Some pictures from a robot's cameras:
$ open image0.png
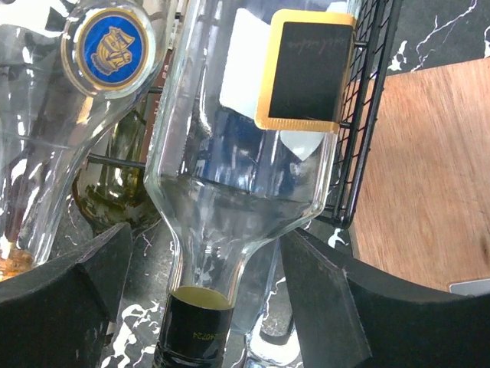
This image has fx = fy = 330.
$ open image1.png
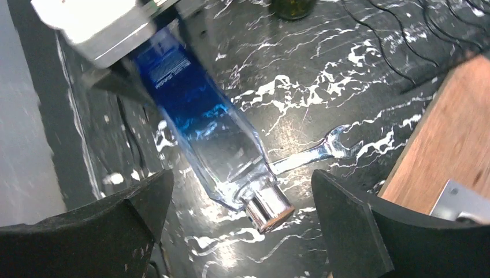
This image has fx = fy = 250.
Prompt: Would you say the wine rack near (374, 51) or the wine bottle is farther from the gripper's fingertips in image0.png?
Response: the wine rack

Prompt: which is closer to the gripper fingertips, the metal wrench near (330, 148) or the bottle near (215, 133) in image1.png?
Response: the bottle

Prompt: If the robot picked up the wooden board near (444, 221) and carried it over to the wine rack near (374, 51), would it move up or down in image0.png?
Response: up

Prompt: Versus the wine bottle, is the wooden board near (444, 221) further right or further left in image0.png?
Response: right

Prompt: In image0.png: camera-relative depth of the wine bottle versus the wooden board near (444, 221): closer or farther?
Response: closer

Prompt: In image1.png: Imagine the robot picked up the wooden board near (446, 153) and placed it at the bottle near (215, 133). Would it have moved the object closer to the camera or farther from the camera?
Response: closer

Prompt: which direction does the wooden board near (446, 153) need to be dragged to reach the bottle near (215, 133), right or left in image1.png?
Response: left

